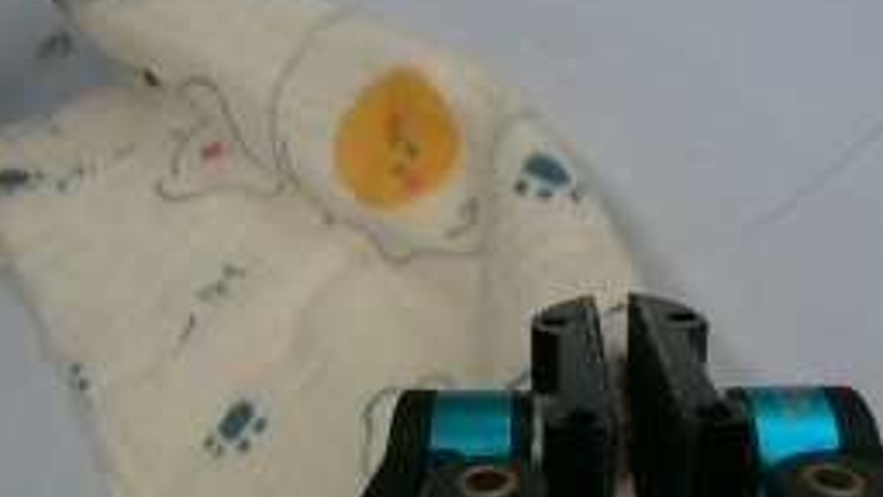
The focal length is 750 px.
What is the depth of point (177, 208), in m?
0.232
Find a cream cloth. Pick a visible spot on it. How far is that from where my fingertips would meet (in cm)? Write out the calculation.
Where the fingertips would meet: at (593, 377), depth ~ 11.2 cm
Cream cloth: at (288, 226), depth ~ 21.4 cm
Ahead = object depth - fingertip depth = 21.4 - 11.2 = 10.2 cm
Right of the fingertips ~ -7.9 cm
Down from the fingertips ~ -3.7 cm
Straight-line distance = sqrt(ahead**2 + right**2 + down**2) = sqrt(10.2**2 + (-7.9)**2 + (-3.7)**2) = 13.4 cm
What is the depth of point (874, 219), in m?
0.168
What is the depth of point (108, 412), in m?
0.199
